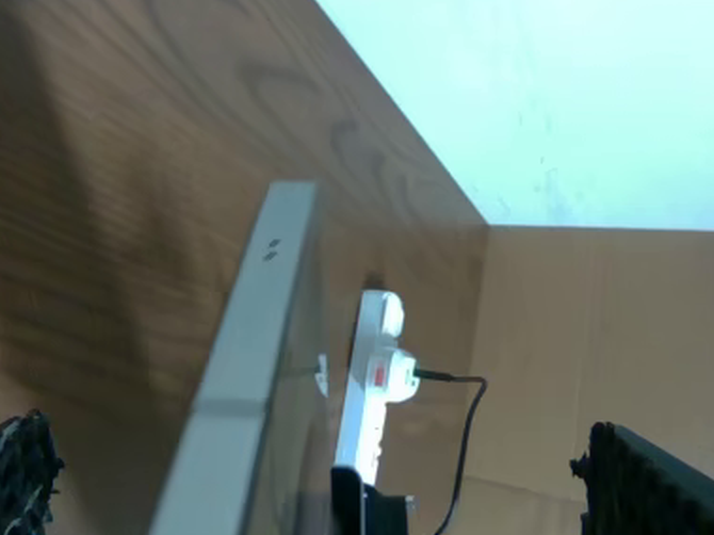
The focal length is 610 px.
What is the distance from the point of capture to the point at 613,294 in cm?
96.8

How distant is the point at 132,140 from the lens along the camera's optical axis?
1.143ft

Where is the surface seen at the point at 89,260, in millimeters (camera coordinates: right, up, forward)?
(-146, 4, 328)

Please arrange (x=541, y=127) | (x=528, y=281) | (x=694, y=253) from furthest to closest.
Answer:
(x=528, y=281)
(x=694, y=253)
(x=541, y=127)

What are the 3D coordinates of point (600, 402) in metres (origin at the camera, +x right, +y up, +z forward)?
(0.366, -0.203, 0.946)

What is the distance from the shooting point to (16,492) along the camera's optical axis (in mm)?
84

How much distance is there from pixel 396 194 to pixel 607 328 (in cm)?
45.9

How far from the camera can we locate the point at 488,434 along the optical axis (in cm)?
101.1

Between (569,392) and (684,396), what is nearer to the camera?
(684,396)

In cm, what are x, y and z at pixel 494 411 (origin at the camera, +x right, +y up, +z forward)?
(22.3, -23.3, 101.5)

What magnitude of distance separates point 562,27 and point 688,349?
59.0 centimetres

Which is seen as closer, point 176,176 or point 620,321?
point 176,176

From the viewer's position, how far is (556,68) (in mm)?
581

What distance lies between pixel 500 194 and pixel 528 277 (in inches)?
6.95

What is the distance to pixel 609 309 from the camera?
96.7 centimetres

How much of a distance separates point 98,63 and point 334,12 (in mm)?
274

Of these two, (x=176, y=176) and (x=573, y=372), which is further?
(x=573, y=372)

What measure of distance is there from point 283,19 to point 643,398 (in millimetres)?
760

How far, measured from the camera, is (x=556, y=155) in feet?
2.52

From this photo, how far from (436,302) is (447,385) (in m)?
0.15

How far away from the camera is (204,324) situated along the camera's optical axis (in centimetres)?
42.0

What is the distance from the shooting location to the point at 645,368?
92.7 centimetres

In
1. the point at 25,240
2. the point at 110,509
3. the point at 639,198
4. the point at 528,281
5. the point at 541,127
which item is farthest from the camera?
the point at 528,281
